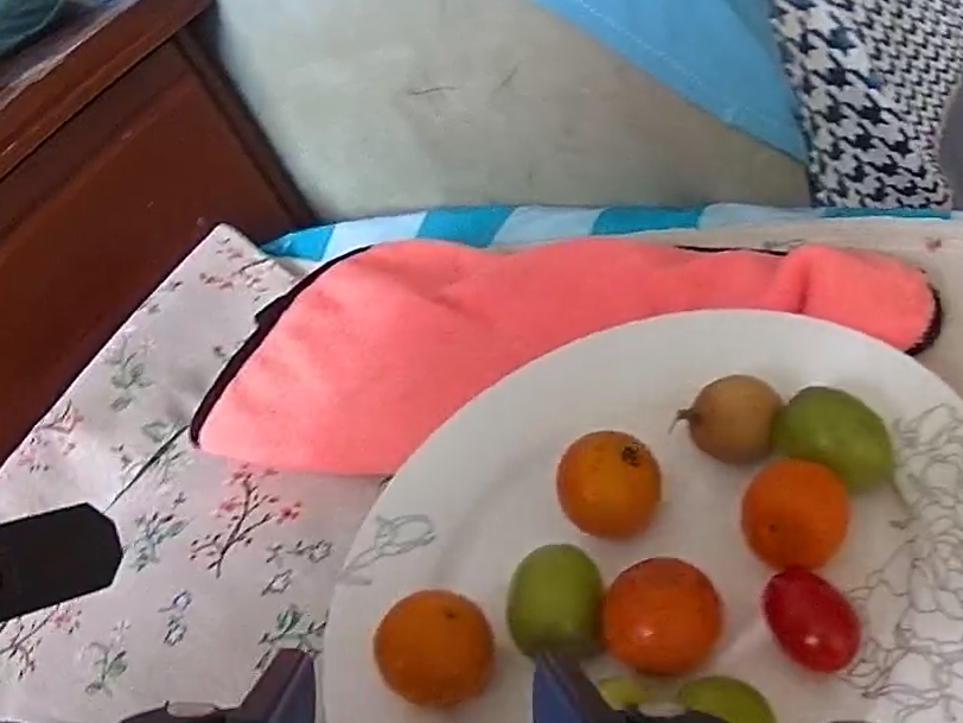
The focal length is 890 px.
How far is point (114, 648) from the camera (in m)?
0.338
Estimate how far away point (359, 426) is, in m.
0.337
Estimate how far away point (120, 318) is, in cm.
47.0
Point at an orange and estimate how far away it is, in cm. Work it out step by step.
Position in the image: (435, 648)
Endpoints: (374, 648), (495, 648)
Size in the image = 495 − 374 = 121 px
True size ≈ 3.3 cm
Depth = focal length × true size / size in the image = 890 × 3.3 / 121 = 24.3 cm
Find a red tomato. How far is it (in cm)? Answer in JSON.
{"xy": [811, 619], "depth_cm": 19.6}
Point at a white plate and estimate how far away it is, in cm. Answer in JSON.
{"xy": [465, 498], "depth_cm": 29.1}
